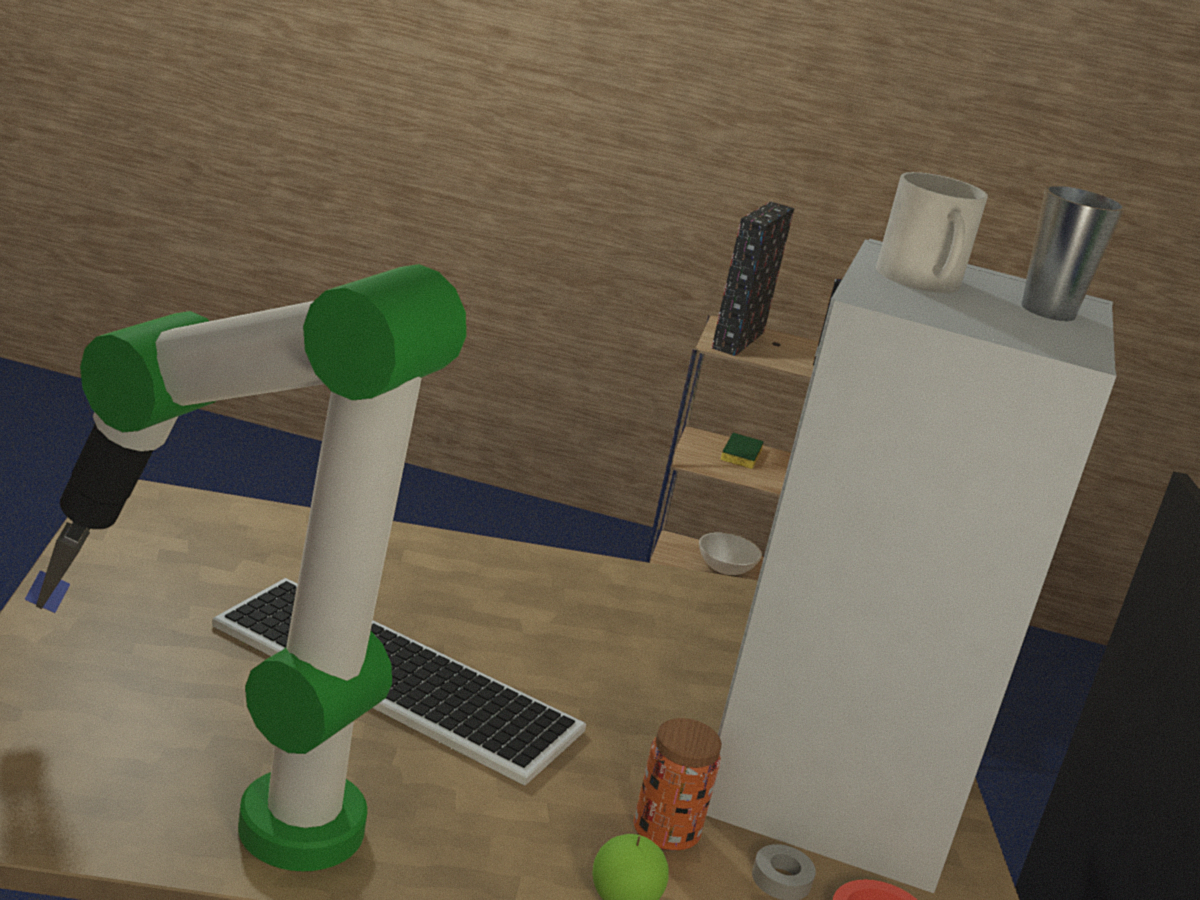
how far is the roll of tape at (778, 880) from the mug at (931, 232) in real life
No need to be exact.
0.7 m

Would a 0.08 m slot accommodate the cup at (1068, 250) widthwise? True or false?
true

